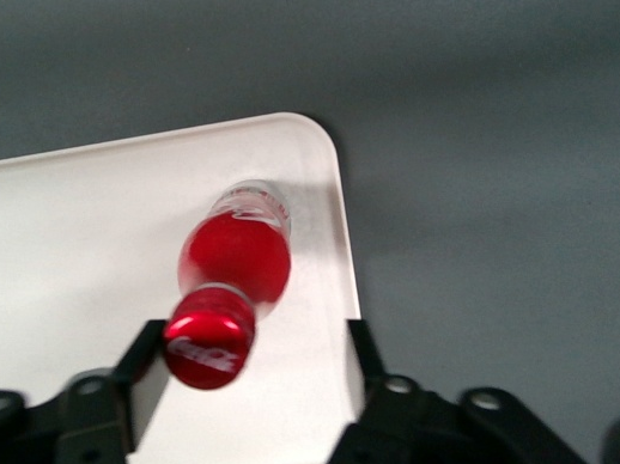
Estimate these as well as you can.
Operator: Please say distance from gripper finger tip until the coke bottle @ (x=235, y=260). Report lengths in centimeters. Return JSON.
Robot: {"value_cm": 3.2}
